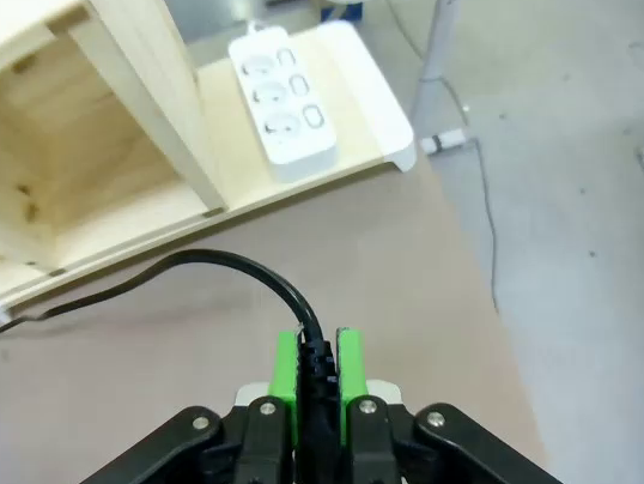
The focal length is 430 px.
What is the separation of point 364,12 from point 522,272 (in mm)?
1248

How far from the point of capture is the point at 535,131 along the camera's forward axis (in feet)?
4.84

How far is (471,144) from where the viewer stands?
147.7 cm

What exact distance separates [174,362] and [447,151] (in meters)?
1.29

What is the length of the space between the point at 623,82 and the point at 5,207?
2182mm

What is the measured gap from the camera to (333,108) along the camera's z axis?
0.46 metres

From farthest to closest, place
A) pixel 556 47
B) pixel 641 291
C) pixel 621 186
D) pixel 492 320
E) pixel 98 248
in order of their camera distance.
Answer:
pixel 556 47 → pixel 621 186 → pixel 641 291 → pixel 492 320 → pixel 98 248

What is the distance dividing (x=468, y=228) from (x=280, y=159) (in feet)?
3.70

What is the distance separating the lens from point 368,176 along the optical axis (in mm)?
487

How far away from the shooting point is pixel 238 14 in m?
1.77

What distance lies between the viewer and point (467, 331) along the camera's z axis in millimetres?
432

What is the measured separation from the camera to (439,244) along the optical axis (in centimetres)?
46.1

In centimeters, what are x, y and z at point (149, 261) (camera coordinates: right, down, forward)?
(-19.7, 2.3, 46.7)

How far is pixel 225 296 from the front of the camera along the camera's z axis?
45.4cm

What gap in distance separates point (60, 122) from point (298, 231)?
32.1 centimetres

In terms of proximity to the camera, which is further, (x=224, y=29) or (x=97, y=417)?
(x=224, y=29)

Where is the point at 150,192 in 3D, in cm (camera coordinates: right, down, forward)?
(-17.7, -5.1, 42.0)

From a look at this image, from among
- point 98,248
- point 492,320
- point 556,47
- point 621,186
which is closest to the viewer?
point 98,248

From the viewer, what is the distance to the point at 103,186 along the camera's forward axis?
42.6cm

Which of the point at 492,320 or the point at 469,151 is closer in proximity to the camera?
the point at 492,320

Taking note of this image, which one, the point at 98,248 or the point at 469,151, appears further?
the point at 469,151

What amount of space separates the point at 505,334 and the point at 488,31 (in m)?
1.65

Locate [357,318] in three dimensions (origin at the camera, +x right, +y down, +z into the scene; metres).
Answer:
(0.037, 0.079, 0.443)
